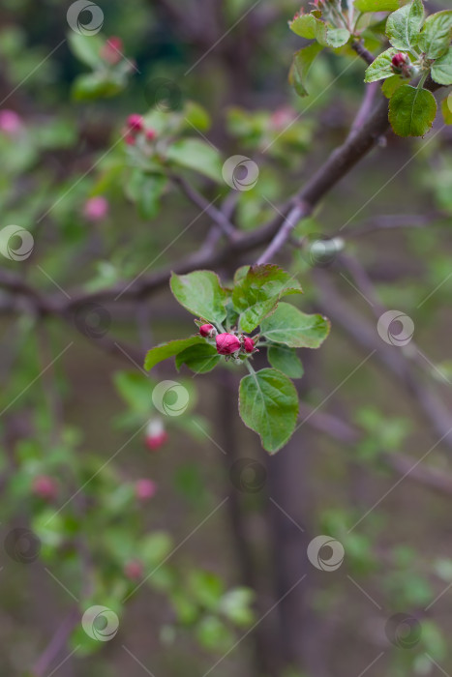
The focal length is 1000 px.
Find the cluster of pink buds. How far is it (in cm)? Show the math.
Pixel: (234, 344)
Edges: (216, 342), (256, 348)
Span in the image = √((256 - 216)² + (348 - 342)²) = 40 px
Actual span ≈ 1.9 cm
Distance from the camera = focal length × actual span / span in the image = 1000 × 1.9 / 40 = 47.5 cm
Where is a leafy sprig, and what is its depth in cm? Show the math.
Pixel: (231, 334)
Edges: (210, 272), (293, 430)
Span in the image = √((293 - 210)² + (430 - 272)²) = 178 px
Actual span ≈ 8.9 cm
Distance from the camera = focal length × actual span / span in the image = 1000 × 8.9 / 178 = 50.0 cm
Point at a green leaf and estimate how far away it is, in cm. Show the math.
Pixel: (269, 406)
Edges: (260, 369), (278, 449)
Span in the image = √((278 - 260)² + (449 - 369)²) = 82 px
Actual span ≈ 4.0 cm
Distance from the camera = focal length × actual span / span in the image = 1000 × 4.0 / 82 = 48.8 cm
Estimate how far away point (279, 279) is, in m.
0.496
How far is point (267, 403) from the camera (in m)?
0.490
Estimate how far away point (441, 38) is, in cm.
47.6
